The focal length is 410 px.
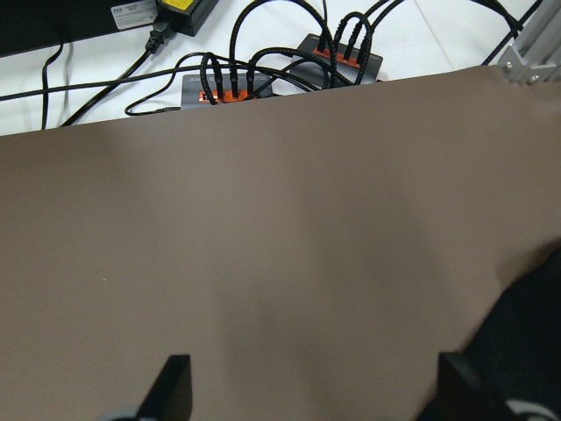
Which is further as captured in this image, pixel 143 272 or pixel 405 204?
pixel 405 204

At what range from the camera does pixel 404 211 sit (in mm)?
289

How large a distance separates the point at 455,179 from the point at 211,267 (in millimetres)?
188

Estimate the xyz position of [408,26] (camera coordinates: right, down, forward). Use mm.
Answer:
(140, -203, 446)

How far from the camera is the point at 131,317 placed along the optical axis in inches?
9.58

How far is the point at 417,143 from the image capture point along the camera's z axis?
1.032 feet

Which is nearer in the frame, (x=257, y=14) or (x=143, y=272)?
(x=143, y=272)

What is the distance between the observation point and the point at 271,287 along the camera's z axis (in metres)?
0.257

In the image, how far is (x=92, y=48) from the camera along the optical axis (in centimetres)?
44.3

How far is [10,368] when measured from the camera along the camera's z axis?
230 millimetres

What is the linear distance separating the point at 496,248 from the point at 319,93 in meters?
0.177

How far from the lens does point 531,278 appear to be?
263 mm

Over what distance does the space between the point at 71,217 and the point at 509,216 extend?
30.2 cm

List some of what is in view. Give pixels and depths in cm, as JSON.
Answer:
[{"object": "shirt", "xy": [535, 341], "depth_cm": 24.4}]

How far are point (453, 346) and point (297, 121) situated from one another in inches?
7.57

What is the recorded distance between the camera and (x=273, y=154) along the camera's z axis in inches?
11.99

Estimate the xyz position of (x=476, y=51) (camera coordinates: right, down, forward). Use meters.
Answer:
(0.205, -0.169, 0.427)

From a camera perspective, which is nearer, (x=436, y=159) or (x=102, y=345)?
(x=102, y=345)
